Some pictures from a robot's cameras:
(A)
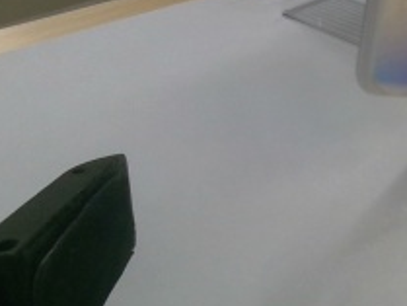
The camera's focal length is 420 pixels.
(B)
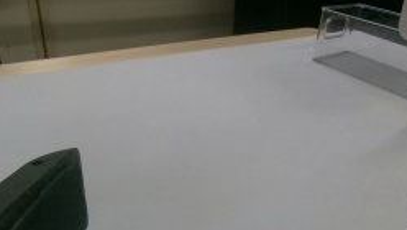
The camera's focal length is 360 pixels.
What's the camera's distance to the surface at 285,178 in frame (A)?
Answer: 252 millimetres
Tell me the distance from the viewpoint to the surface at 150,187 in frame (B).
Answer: 244 millimetres
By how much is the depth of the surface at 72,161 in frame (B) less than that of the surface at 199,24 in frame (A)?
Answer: 333 millimetres
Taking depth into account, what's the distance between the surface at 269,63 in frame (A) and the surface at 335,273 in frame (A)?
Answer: 209 millimetres
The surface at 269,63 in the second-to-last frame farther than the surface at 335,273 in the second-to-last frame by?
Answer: 159 millimetres
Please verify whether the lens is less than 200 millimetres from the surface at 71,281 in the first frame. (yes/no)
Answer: yes
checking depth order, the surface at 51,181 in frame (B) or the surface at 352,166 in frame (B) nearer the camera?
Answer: the surface at 51,181 in frame (B)
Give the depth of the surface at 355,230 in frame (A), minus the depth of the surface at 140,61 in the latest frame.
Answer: -232 millimetres
